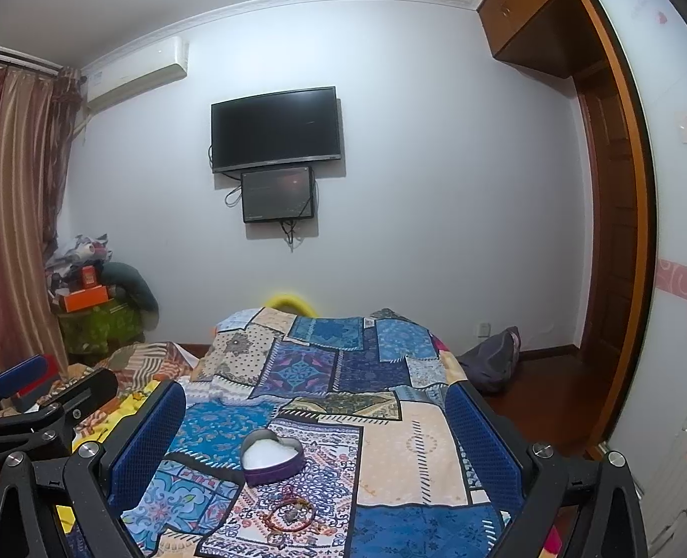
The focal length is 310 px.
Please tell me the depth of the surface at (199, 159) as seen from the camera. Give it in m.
Approximately 1.632m.

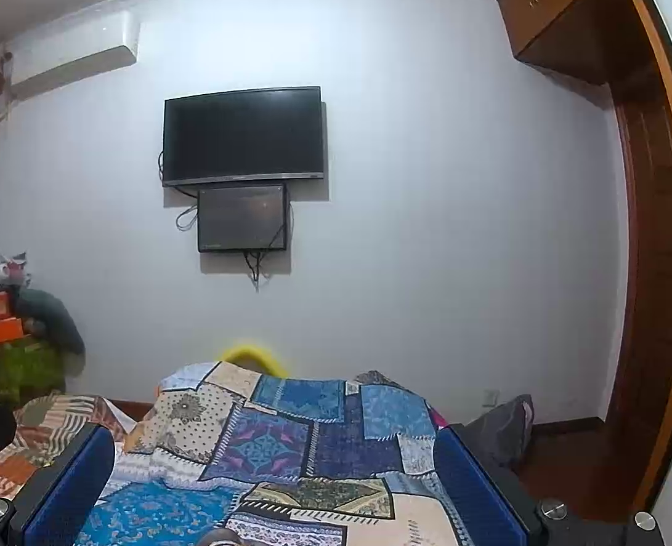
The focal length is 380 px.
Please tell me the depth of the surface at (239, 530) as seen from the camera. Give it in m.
Approximately 0.425m.

